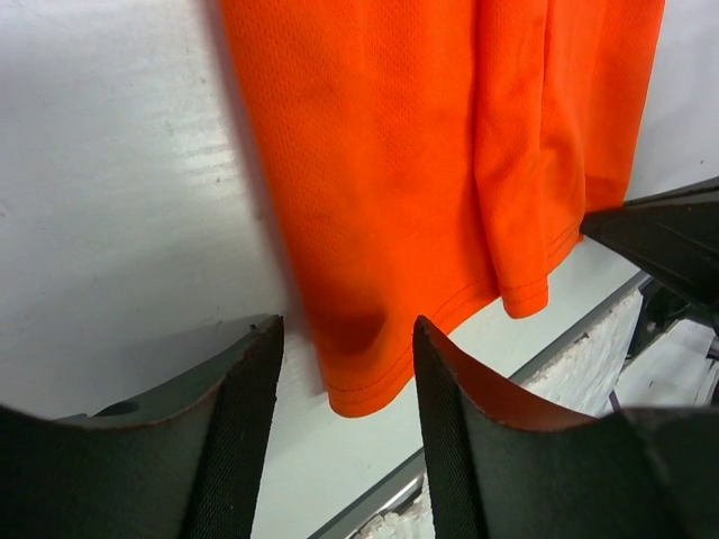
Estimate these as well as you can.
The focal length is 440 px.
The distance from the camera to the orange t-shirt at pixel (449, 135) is 0.165 meters.
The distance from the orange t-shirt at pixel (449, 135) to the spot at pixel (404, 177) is 0.025 meters.
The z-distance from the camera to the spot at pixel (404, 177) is 0.160 meters.
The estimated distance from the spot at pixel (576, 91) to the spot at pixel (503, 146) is 0.067 meters.
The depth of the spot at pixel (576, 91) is 0.206 meters.
